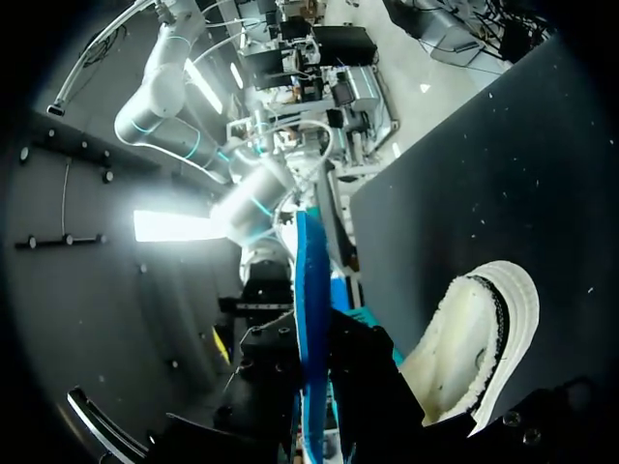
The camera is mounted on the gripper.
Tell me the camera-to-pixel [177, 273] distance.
In this image, the depth of pixel [177, 273] is roughly 2.87 metres.
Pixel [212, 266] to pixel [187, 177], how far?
A string stretched from pixel [212, 266] to pixel [187, 177] would measure 1.94 metres.
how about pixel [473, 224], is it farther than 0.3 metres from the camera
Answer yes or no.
no
